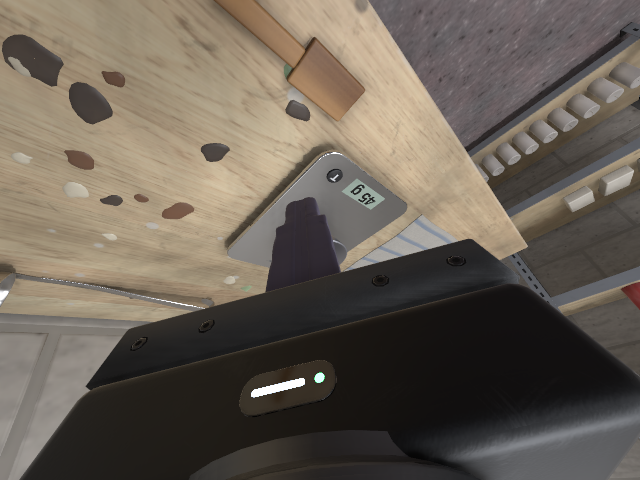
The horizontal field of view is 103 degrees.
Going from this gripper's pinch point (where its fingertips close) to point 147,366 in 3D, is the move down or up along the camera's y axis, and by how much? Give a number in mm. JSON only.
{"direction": "down", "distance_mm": 51}

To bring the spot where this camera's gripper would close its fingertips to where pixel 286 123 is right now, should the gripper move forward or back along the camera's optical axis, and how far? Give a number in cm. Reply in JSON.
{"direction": "forward", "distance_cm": 5.2}

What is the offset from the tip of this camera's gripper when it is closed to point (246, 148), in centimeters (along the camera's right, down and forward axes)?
(-6.1, -7.1, 6.4)

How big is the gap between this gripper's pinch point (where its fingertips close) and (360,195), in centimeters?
14.4

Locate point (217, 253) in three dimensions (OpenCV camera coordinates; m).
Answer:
(-0.154, 0.020, 0.380)

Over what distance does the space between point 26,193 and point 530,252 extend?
1961mm

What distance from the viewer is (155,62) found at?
18.0 cm

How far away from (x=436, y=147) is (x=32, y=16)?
0.341 metres

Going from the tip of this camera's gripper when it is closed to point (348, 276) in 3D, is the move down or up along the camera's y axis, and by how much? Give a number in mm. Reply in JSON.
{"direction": "down", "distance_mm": 29}

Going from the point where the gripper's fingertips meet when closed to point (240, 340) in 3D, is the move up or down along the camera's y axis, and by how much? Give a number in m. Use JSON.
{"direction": "down", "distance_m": 0.044}

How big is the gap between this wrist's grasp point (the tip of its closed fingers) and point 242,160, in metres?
0.119

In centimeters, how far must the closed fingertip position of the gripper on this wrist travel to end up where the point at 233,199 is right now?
14.9

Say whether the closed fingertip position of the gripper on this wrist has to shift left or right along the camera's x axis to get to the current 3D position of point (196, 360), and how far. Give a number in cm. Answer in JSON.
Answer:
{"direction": "left", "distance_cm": 2.0}

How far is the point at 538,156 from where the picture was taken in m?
1.544

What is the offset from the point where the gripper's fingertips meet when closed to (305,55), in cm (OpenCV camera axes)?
(0.0, -11.9, 0.5)

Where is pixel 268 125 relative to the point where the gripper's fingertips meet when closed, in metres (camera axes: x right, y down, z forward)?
(-0.037, -0.087, 0.050)

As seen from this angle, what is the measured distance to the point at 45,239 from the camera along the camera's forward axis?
11.48 inches

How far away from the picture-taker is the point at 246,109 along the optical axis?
0.219 m

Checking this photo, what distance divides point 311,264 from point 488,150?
5.570 ft

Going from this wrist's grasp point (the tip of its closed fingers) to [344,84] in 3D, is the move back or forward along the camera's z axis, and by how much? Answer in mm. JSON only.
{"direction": "forward", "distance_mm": 27}
